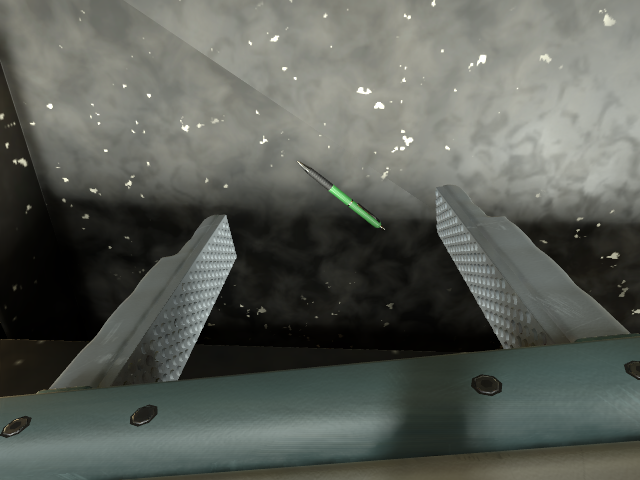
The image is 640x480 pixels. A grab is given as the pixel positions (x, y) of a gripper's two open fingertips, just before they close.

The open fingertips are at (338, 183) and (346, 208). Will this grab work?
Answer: No

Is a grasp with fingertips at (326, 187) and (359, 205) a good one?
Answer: No

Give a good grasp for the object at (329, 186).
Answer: [[333, 205], [351, 186]]

